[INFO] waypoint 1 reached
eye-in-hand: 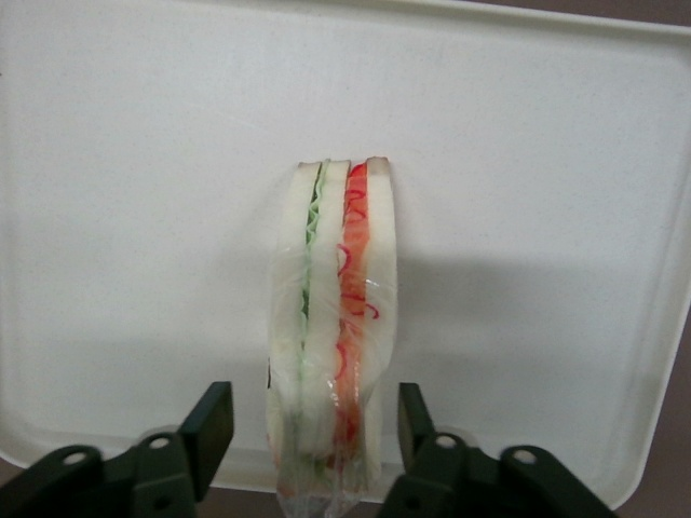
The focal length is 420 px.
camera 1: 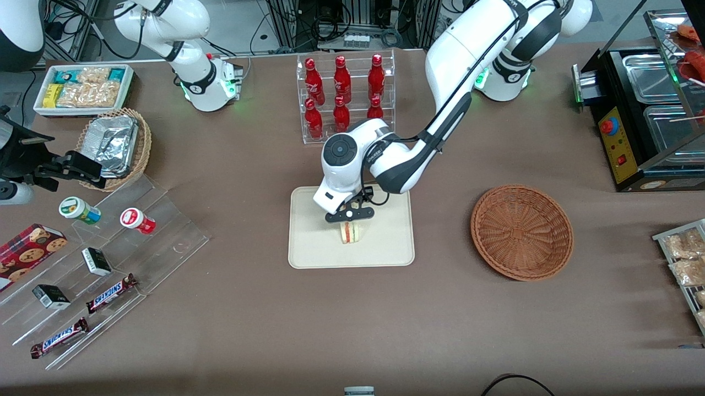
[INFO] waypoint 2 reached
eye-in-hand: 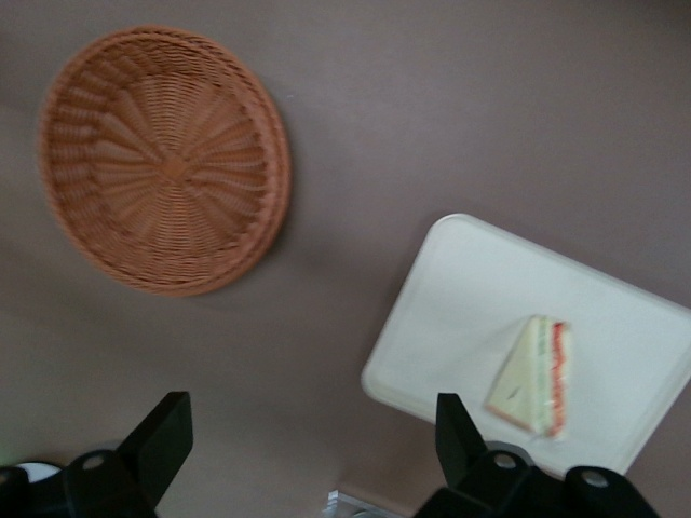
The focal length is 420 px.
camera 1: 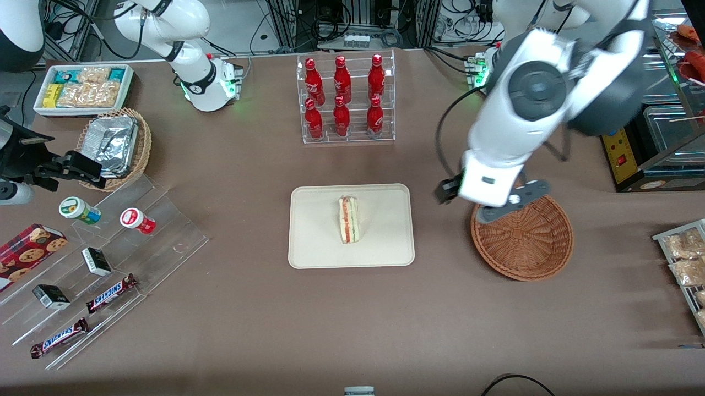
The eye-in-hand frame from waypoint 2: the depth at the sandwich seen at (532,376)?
~0.517 m
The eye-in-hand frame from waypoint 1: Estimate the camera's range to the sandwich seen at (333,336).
~0.155 m
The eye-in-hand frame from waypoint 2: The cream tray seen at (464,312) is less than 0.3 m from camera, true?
no
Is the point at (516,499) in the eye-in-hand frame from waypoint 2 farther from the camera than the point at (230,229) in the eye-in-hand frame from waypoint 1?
no
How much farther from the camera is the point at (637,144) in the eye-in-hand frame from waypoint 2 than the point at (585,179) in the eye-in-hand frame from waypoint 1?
0.261 m
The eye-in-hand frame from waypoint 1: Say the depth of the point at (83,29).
~0.199 m
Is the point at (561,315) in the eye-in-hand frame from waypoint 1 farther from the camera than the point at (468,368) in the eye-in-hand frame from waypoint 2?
no
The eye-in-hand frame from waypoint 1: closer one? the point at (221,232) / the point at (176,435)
the point at (176,435)
